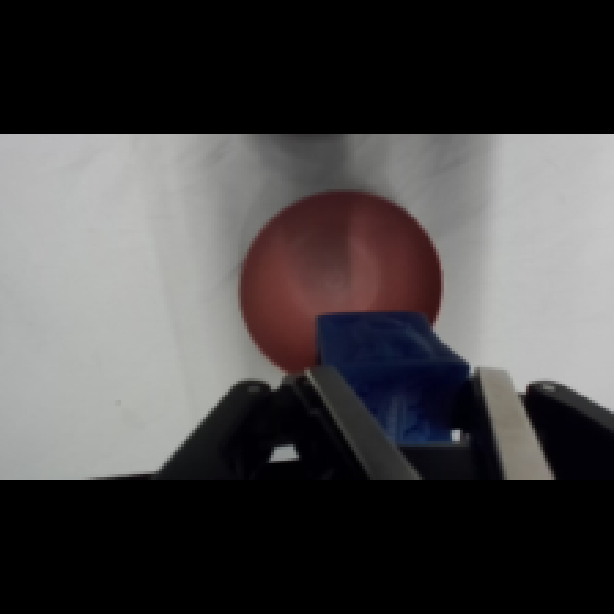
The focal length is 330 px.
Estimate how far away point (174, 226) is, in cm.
32.3
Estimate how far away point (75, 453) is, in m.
0.400
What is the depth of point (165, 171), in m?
0.308
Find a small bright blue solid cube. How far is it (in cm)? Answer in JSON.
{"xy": [409, 379], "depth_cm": 12.0}
